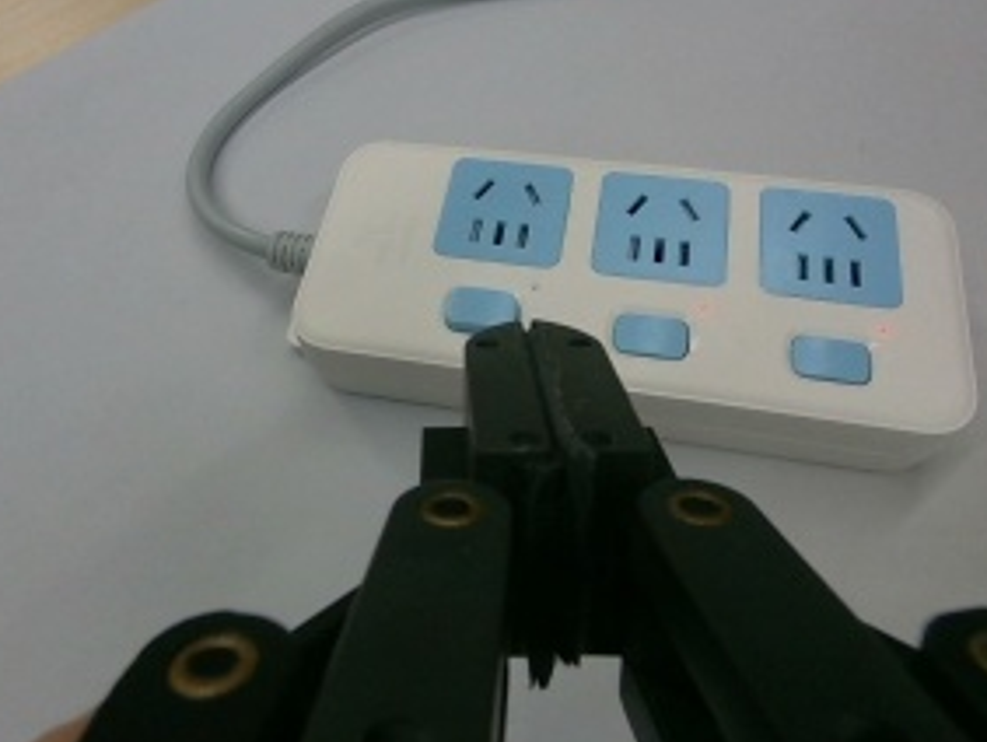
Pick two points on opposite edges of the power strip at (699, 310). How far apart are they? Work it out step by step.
Physical span ≈ 16.6 cm
Edge pixels: (310, 271), (969, 338)
Apparent span = √((969 - 310)² + (338 - 271)²) = 662 px
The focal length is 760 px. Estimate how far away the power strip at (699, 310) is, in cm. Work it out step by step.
Depth = focal length × physical span / apparent span = 760 × 16.6 / 662 = 19.1 cm
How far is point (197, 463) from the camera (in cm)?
21.2
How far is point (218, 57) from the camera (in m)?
0.29
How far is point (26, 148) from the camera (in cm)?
27.8
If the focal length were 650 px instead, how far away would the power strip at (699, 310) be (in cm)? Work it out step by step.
Depth = focal length × physical span / apparent span = 650 × 16.6 / 662 = 16.3 cm
